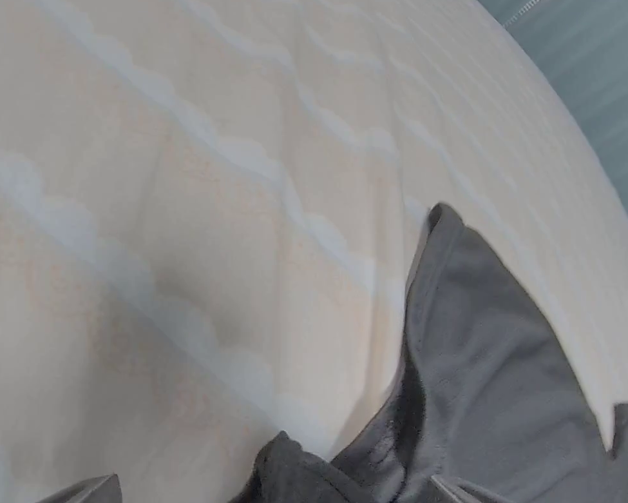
Query: How far from the camera would you say the point at column 322, row 331 is?
Result: approx. 13.7 cm
Query: how far away is the point at column 304, row 465 from the camera in this shot
Result: approx. 10.6 cm
Query: Verify: the point at column 454, row 493 has smaller depth from the camera than the point at column 266, row 84. Yes or no?
Result: yes
Query: Estimate, in the real 3D scene, the distance from the point at column 322, row 331 to the point at column 530, row 392.
Result: approx. 17.4 cm
Query: Is it more than 11 cm from the camera to the point at column 530, row 392? Yes or no?
Result: yes
Query: What's the camera's distance to the point at column 205, row 190?
Result: approx. 13.5 cm
Query: how far the point at column 454, row 493 from the point at column 266, row 84
Result: approx. 20.2 cm
